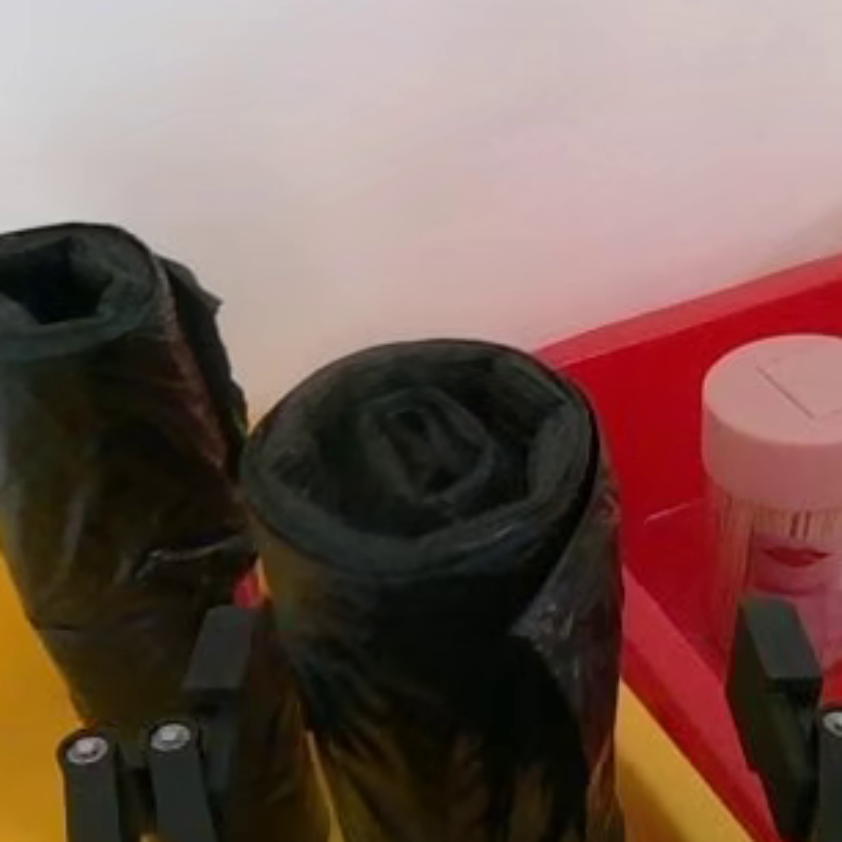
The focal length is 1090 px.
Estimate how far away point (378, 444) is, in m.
0.126
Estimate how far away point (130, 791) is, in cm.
13.1
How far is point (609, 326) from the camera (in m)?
0.342
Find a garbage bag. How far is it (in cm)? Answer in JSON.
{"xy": [430, 493], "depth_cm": 11.9}
